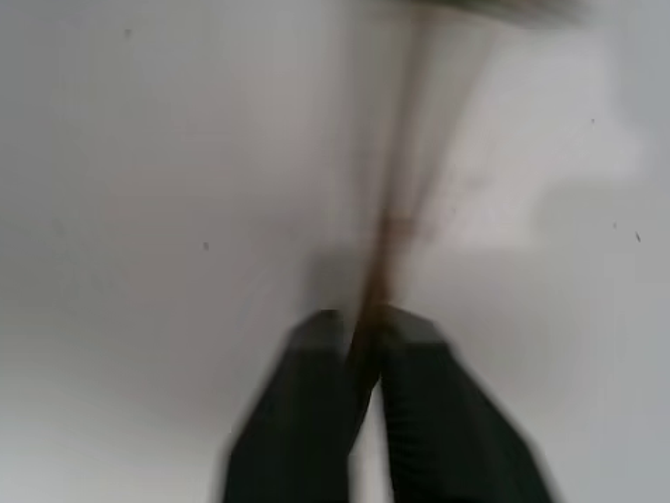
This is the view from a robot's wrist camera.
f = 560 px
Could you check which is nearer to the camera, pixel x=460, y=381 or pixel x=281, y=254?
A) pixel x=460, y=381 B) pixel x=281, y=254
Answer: A
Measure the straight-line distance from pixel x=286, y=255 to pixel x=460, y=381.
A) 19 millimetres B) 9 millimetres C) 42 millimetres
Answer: C
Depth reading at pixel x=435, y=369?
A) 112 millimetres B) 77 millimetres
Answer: B
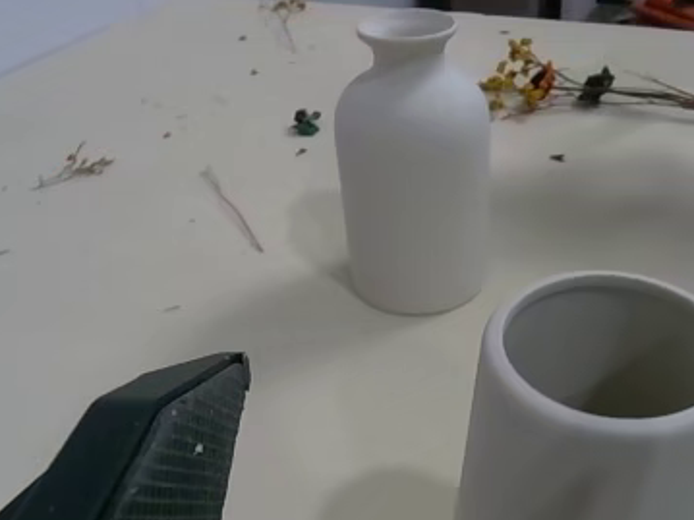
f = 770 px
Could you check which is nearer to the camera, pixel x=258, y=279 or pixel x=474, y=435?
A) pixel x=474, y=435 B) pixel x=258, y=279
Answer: A
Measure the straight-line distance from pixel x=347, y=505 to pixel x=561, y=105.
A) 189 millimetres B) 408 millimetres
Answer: B
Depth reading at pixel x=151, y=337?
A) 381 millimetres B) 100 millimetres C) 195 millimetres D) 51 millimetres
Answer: A
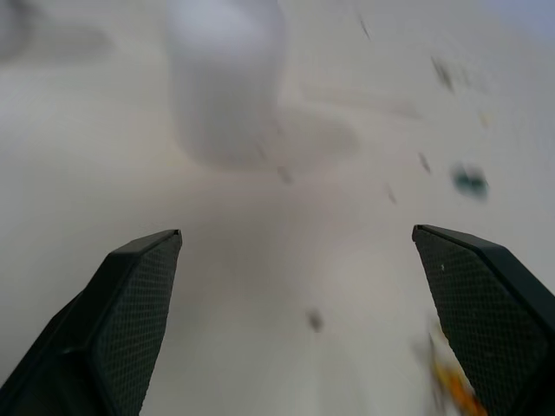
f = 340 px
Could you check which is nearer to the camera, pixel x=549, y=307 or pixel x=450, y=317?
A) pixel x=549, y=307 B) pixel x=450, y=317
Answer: A
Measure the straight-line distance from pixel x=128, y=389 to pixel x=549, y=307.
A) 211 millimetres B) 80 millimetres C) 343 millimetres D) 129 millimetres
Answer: B
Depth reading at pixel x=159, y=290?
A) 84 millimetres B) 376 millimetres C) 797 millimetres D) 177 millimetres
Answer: A
